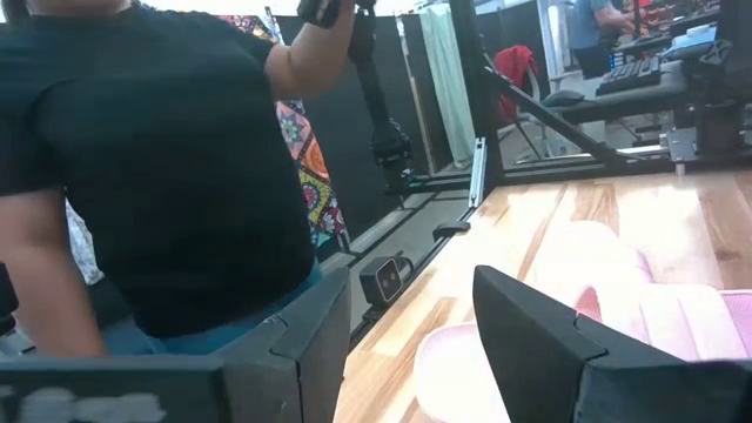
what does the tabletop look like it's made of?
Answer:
Light wood, or a wood-look surface
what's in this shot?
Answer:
A wrist-camera view of dark gripper jaws over a tabletop with pale pink items on it, with a person in a black t-shirt standing beside it and a workspace behind.
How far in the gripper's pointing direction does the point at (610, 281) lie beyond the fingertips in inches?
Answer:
5.2
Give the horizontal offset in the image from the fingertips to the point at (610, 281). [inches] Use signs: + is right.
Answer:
5.9
